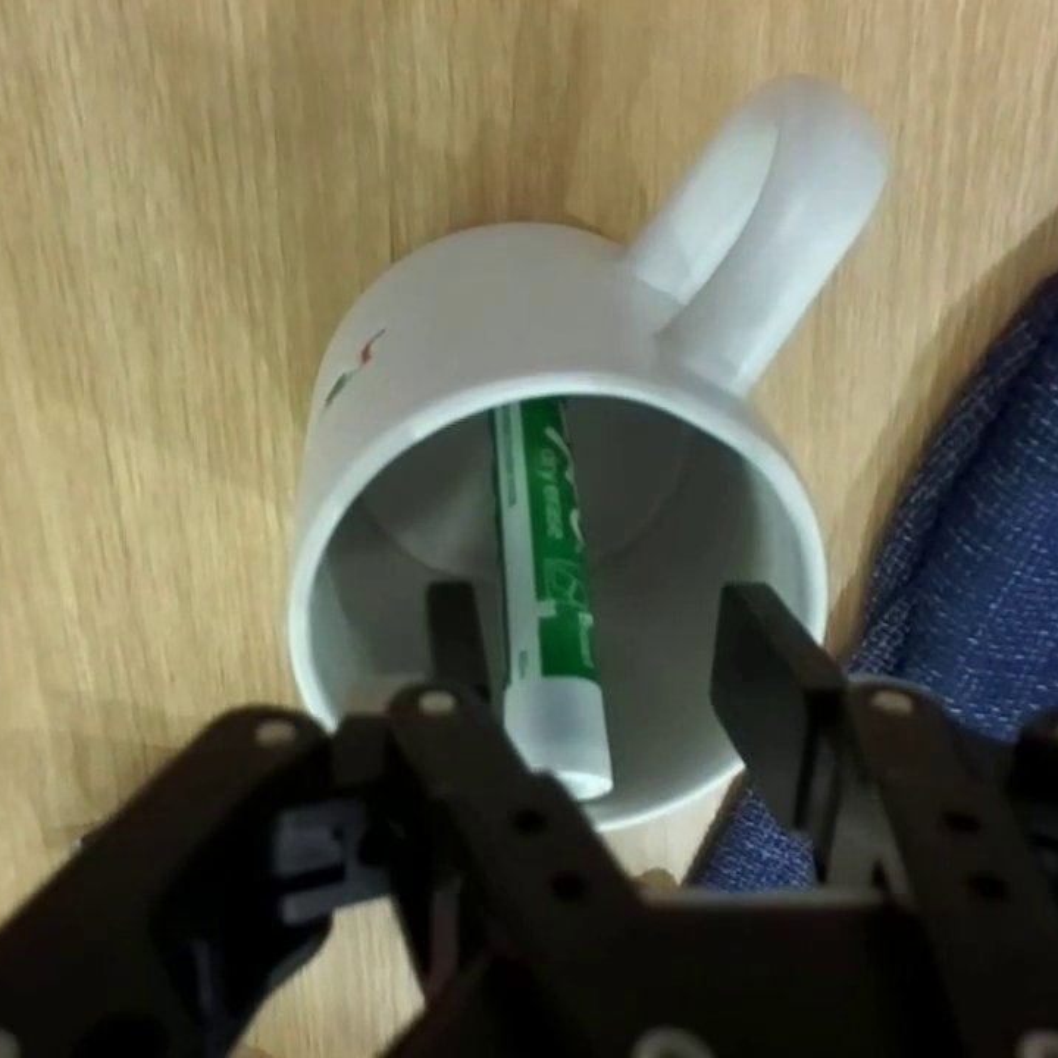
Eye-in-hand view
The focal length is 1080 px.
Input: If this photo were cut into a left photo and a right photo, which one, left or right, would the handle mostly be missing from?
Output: Left
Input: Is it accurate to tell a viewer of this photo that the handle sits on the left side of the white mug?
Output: No
